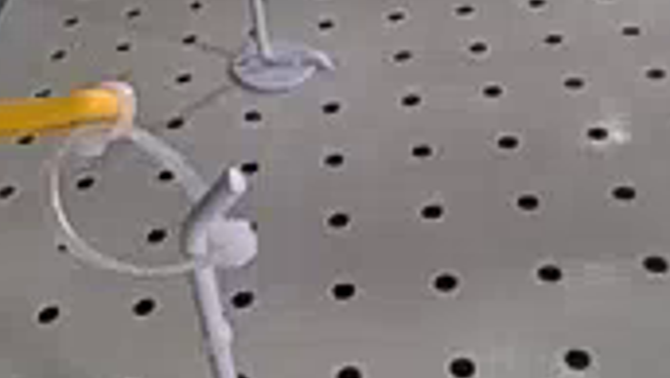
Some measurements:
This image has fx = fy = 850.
Prompt: I want to know how far the surface at (321, 294) is from the camera. Measure in millimeters.
Response: The camera depth at the surface at (321, 294) is 243 mm.

Prompt: I want to know how far the surface at (142, 185) is from the camera. Measure in millimeters.
Response: The camera depth at the surface at (142, 185) is 284 mm.

Prompt: I want to know how far the surface at (395, 263) is from the camera. Measure in millimeters.
Response: The camera depth at the surface at (395, 263) is 249 mm.

Prompt: I want to know how far the surface at (5, 192) is from the camera. Measure in millimeters.
Response: The camera depth at the surface at (5, 192) is 291 mm.

Prompt: I want to know how far the surface at (37, 52) is from the camera. Measure in millimeters.
Response: The camera depth at the surface at (37, 52) is 356 mm.

